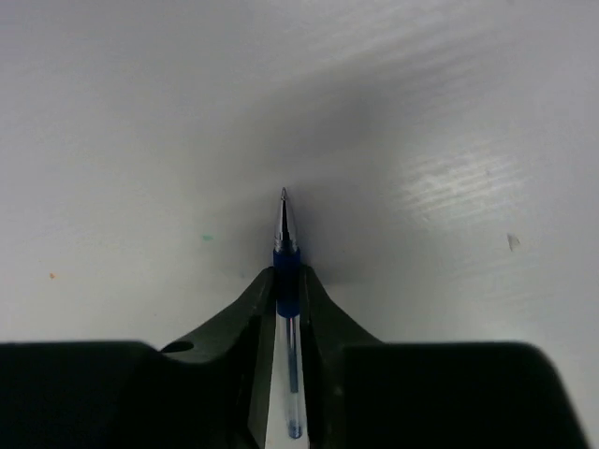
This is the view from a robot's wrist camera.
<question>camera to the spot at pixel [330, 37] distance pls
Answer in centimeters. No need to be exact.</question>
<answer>11 cm</answer>
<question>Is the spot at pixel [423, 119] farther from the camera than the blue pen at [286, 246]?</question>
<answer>nope</answer>
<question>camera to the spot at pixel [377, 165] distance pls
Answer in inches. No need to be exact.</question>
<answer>5 in</answer>
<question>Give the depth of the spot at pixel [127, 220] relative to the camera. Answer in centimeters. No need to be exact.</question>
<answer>15 cm</answer>
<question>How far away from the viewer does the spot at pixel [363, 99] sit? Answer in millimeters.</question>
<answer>115 mm</answer>
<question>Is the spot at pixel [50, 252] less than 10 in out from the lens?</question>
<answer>yep</answer>
